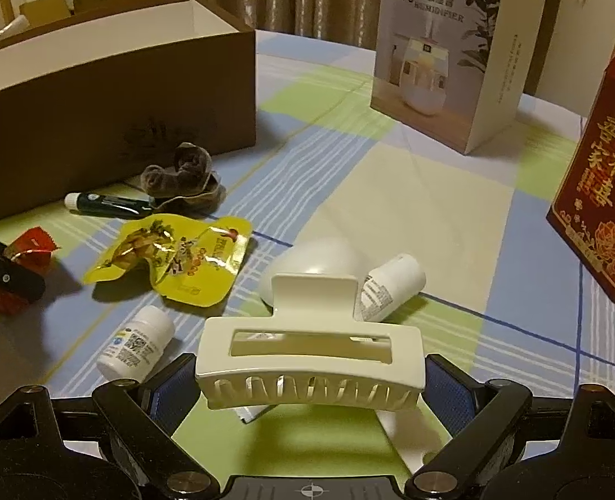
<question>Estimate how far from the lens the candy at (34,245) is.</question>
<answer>241 millimeters</answer>
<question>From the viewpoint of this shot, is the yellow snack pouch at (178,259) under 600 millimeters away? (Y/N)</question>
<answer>Y</answer>
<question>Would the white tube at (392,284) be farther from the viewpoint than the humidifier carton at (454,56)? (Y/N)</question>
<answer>N</answer>
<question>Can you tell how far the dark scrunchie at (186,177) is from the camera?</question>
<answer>318 millimeters</answer>
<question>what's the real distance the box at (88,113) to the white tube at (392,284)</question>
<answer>273 millimeters</answer>
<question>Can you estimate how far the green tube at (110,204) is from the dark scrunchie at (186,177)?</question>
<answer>70 millimeters</answer>
